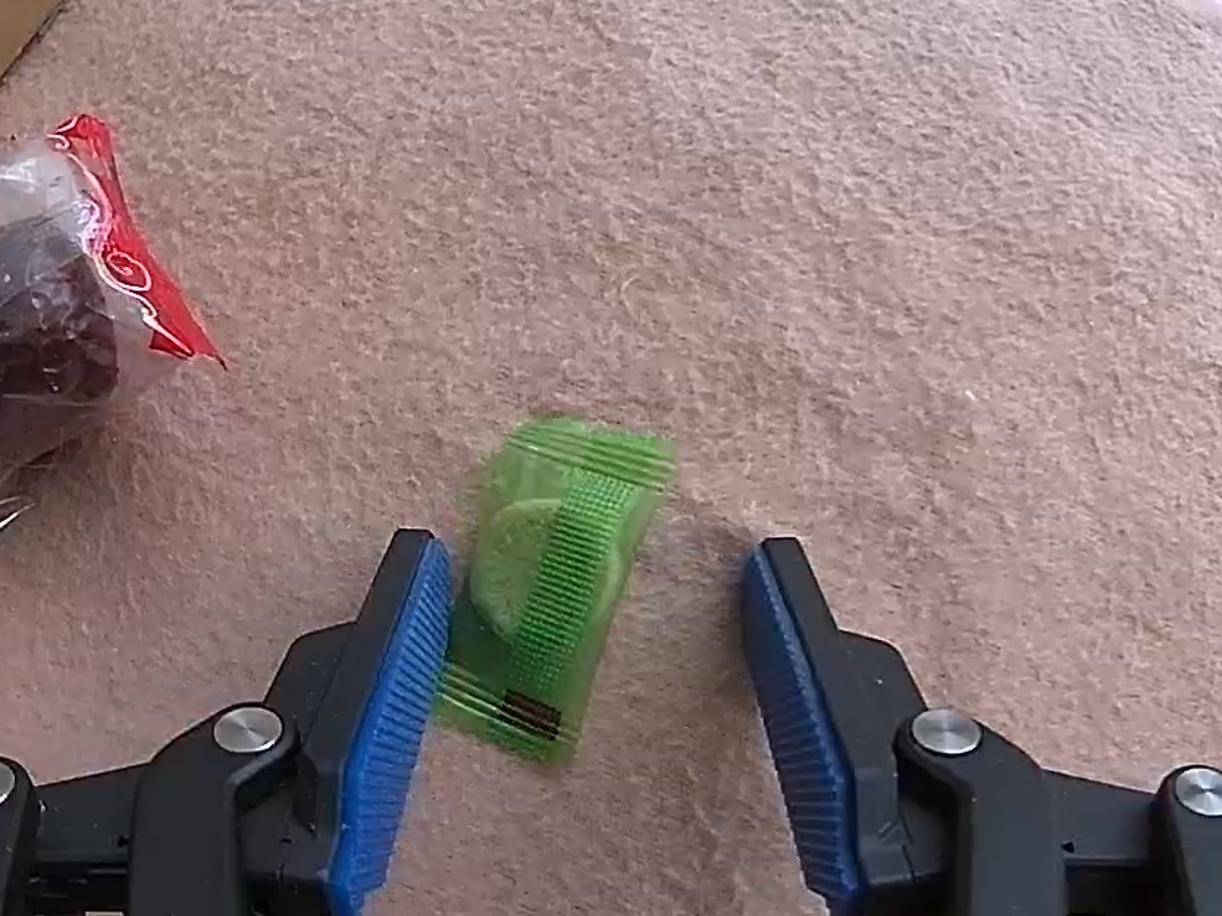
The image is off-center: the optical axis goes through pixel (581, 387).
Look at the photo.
Determine the 3D coordinates of the small green packet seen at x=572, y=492 in the camera frame, defined as x right, y down, z forward, and express them in centimeters.
(-0.2, 2.2, 12.2)
